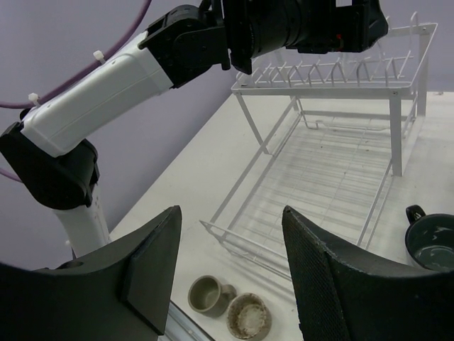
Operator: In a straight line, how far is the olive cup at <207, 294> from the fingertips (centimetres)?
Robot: 44.4 centimetres
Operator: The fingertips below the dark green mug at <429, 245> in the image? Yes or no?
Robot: no
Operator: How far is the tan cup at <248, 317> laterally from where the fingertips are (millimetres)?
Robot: 29 millimetres right
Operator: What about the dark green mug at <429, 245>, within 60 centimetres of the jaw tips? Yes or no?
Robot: yes
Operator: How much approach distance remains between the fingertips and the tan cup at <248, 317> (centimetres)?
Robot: 3.8 centimetres
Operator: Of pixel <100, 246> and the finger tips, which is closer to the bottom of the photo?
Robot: pixel <100, 246>
